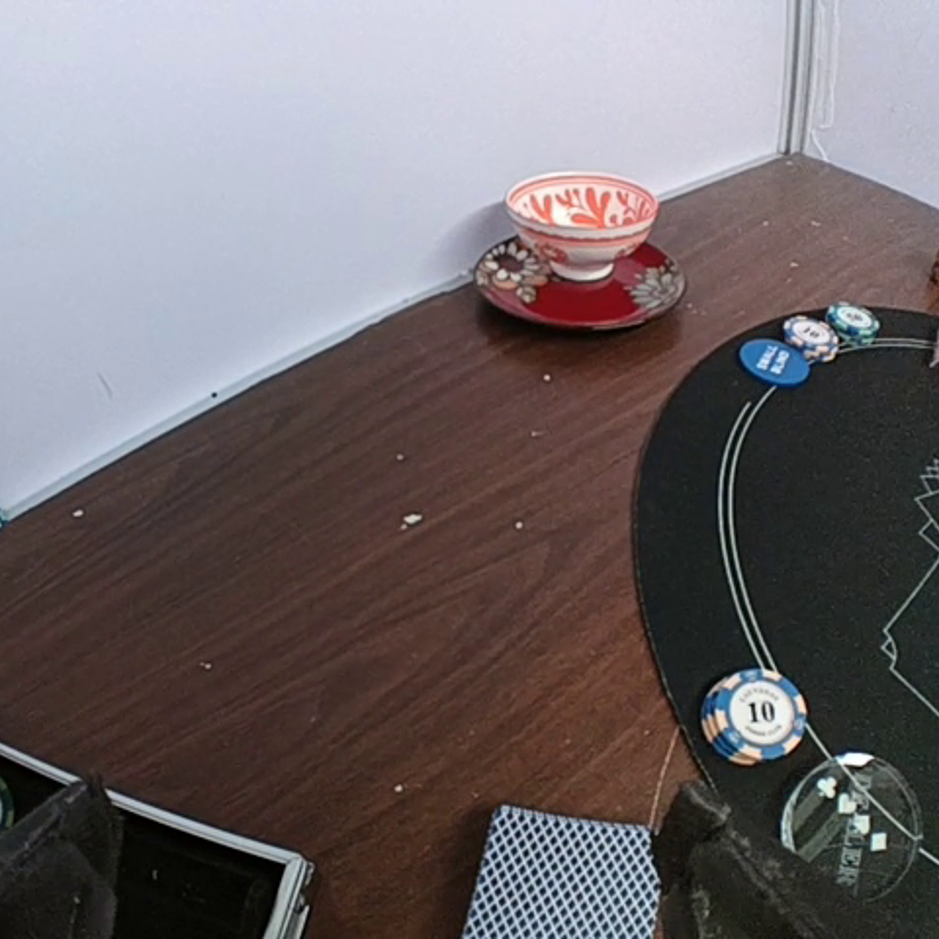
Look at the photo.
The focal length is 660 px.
the bowl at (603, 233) distance from fingertips:
41 centimeters.
the blue marker disc at (767, 360) lateral side vs the fingertips:
Right.
the blue marker disc at (767, 360) depth along approach from the jaw tips:
31 centimeters.
